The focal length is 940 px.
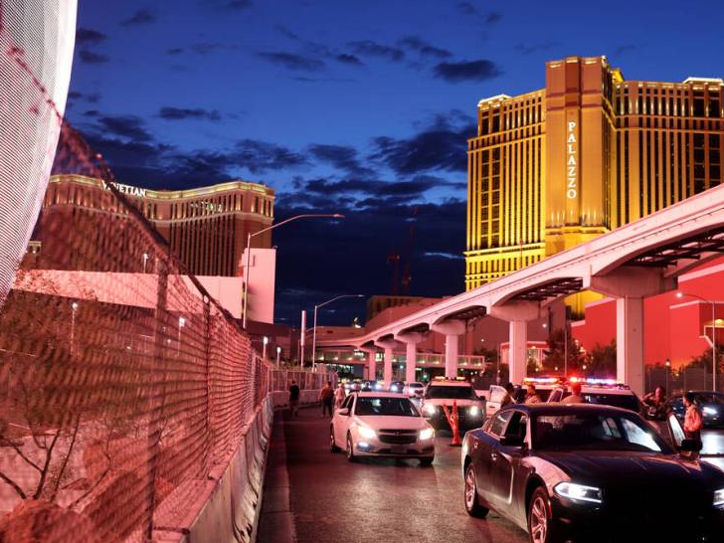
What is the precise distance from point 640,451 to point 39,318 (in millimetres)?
6903

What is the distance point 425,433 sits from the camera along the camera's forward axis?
1933 centimetres

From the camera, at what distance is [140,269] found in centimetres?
499

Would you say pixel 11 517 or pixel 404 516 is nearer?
pixel 11 517

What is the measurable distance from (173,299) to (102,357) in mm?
1987

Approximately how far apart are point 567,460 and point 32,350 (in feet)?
18.7

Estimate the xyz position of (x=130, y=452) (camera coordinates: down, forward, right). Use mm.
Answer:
(1235, 6467, -1581)

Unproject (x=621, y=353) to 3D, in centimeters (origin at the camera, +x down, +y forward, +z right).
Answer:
(422, 4835, 1333)

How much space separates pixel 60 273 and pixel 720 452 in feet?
73.4

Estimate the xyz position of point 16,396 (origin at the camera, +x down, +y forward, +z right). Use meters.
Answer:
(0.81, 6.16, -2.25)

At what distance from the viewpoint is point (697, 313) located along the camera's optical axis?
3085 inches

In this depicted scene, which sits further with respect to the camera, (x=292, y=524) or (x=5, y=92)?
(x=292, y=524)

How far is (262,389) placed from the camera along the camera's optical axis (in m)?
30.3

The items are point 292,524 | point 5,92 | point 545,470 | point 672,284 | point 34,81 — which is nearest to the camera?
point 34,81

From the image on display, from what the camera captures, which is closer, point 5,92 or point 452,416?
point 5,92

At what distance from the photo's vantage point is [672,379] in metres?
66.5

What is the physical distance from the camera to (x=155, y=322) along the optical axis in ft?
17.3

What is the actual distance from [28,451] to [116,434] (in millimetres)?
2931

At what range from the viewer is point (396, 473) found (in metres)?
18.1

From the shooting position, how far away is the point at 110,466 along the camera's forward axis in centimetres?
659

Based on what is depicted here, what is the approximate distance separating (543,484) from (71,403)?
5954 mm

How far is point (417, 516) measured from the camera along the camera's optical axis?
12.4m

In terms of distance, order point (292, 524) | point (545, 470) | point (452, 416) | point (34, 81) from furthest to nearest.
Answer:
point (452, 416), point (292, 524), point (545, 470), point (34, 81)
